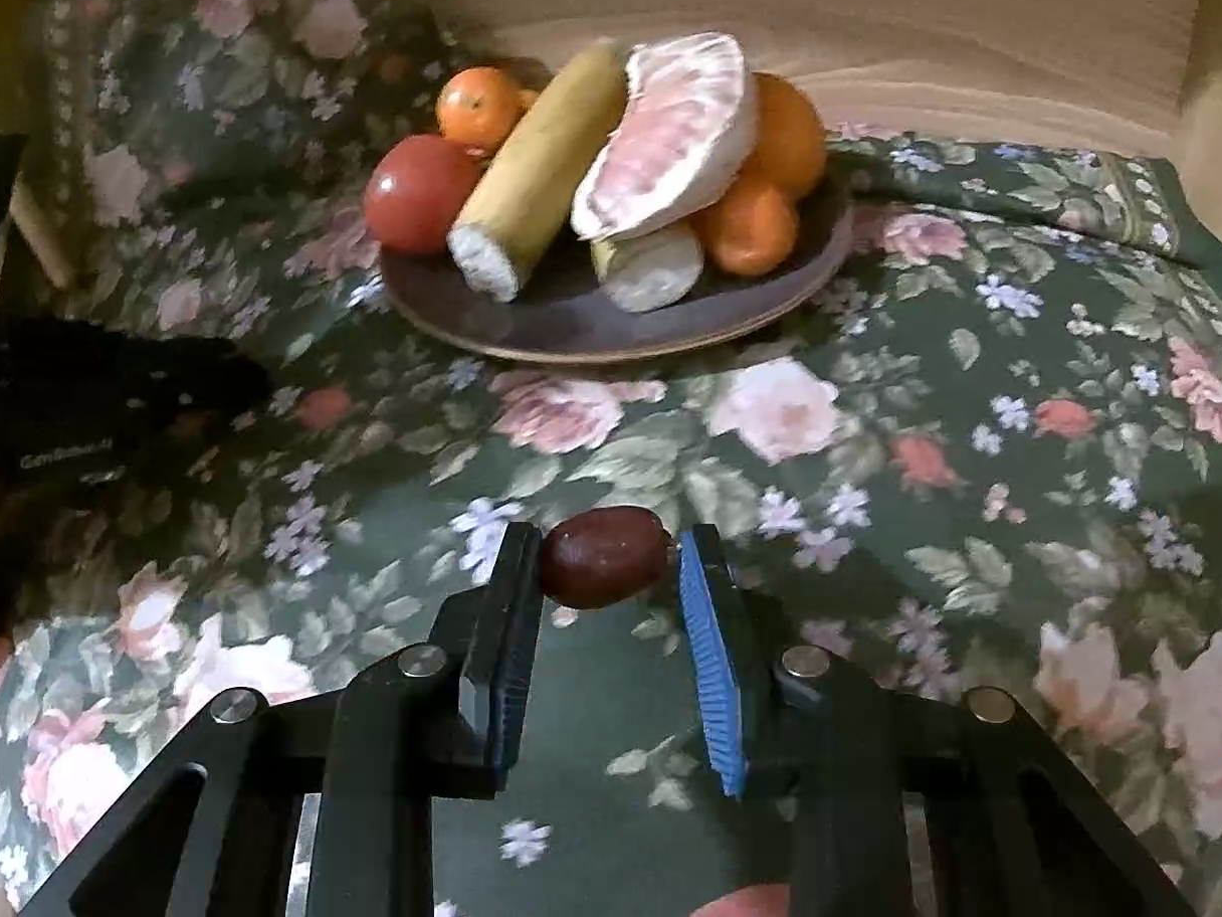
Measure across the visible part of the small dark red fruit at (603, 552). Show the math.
Physical size: about 1.9 cm
Opposite edges: (589, 510), (619, 600)
Size in the image = sqrt((619 - 589)^2 + (600 - 510)^2) = 95 px
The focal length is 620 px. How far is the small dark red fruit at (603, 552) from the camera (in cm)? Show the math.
Distance from the camera = focal length * physical size / size in the image = 620 * 1.9 / 95 = 12.4 cm
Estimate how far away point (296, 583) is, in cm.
15.7
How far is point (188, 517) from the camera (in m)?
0.176
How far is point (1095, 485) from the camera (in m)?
0.146
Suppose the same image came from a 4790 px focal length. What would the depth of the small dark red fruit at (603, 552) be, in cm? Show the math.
Distance from the camera = focal length * physical size / size in the image = 4790 * 1.9 / 95 = 95.8 cm
